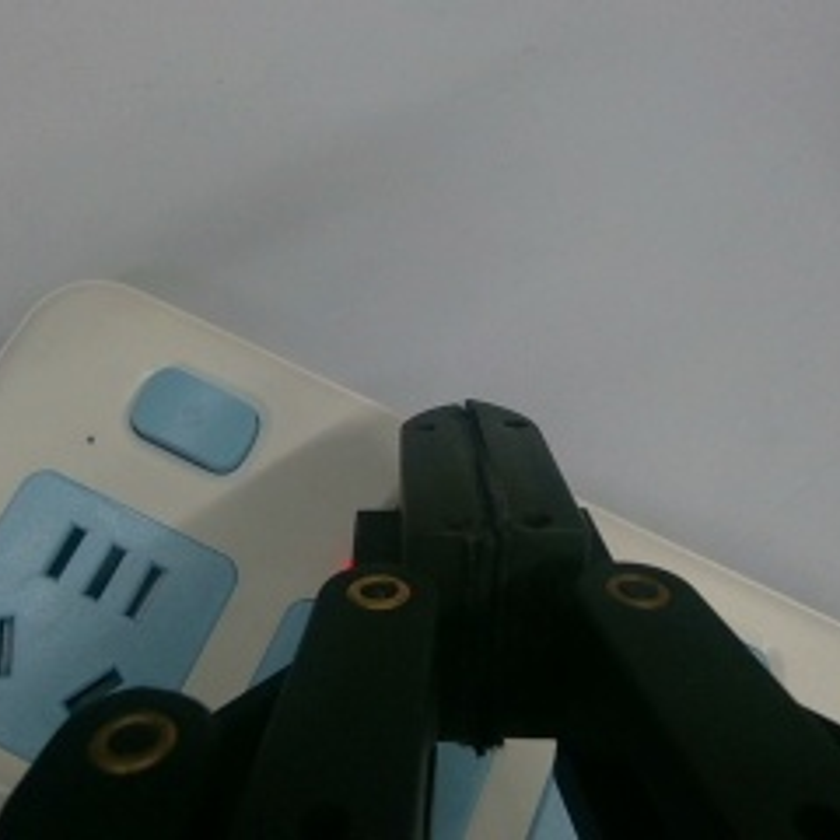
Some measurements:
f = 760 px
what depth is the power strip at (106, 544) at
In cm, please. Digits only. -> 10.6
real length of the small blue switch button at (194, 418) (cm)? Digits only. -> 1.8
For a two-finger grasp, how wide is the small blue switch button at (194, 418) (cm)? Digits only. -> 1.1
